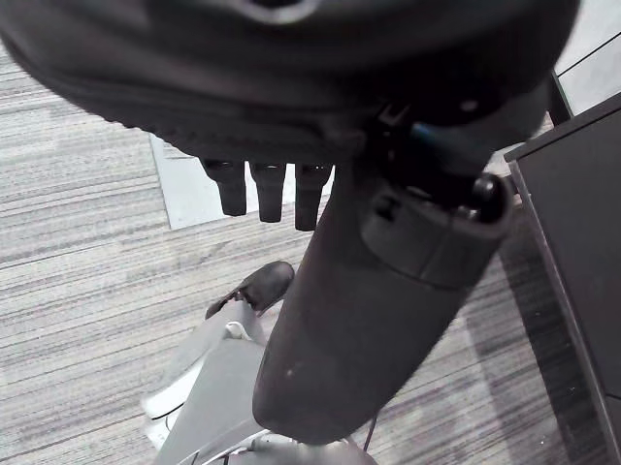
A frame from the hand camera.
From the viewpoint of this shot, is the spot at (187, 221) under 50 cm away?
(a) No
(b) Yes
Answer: a
